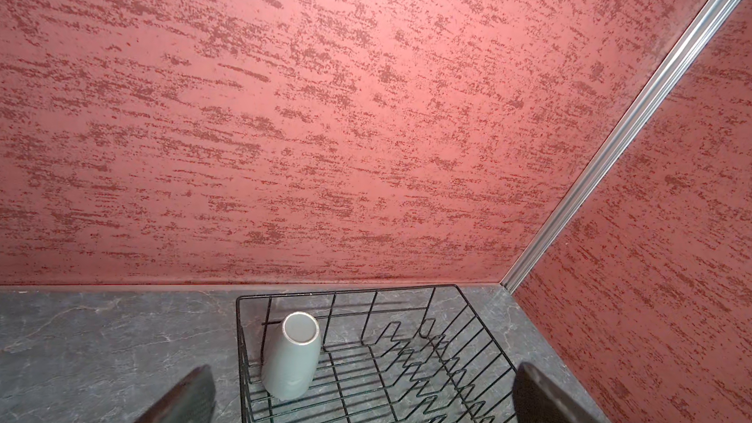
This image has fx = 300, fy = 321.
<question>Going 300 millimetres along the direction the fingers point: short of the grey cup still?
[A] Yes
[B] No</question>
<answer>B</answer>
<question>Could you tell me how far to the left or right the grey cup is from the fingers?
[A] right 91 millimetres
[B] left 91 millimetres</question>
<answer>B</answer>
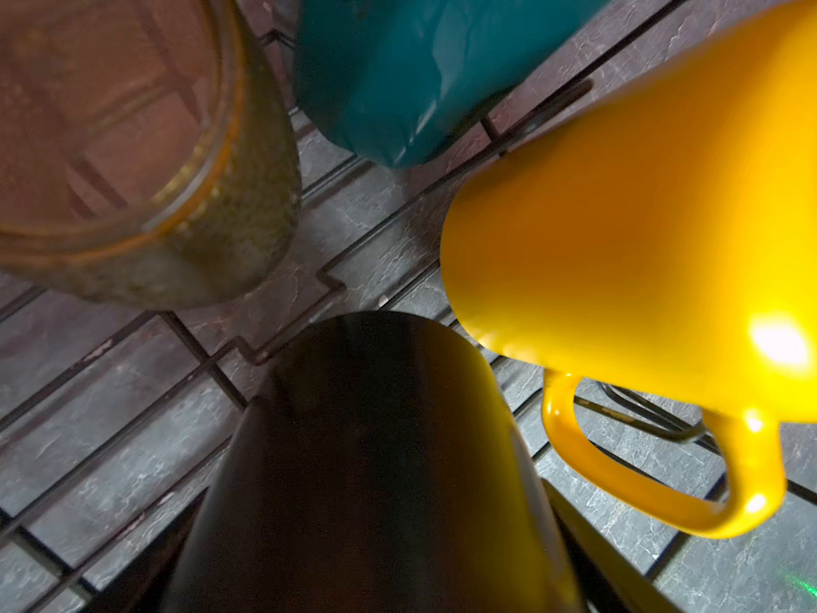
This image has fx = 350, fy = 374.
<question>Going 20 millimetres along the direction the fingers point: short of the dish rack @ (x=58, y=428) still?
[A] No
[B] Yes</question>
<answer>B</answer>
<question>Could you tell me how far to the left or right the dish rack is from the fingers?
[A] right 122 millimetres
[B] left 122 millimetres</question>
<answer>B</answer>
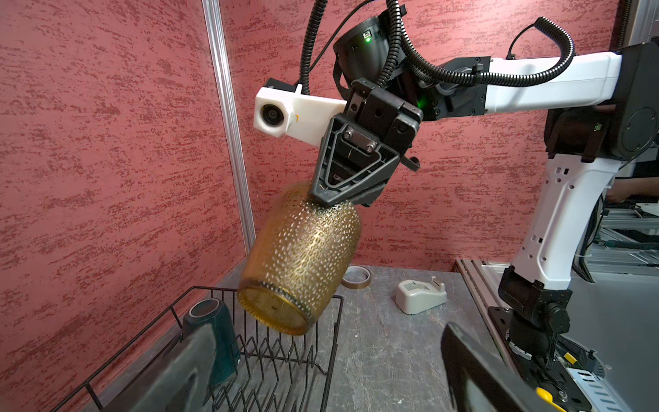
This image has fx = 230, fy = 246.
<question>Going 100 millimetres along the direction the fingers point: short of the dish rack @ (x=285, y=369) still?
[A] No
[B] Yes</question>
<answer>B</answer>
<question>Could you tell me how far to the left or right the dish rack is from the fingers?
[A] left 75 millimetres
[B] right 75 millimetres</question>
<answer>A</answer>
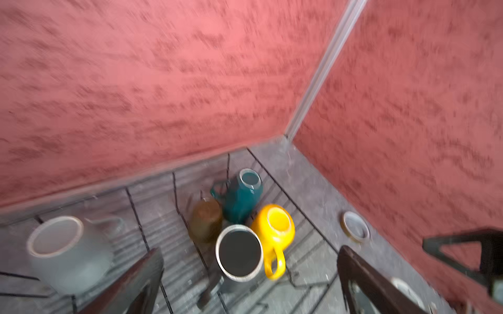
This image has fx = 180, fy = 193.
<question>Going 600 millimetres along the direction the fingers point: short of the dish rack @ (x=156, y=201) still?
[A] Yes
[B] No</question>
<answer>B</answer>
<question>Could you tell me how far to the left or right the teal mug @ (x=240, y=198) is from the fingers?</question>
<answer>left 16 millimetres</answer>
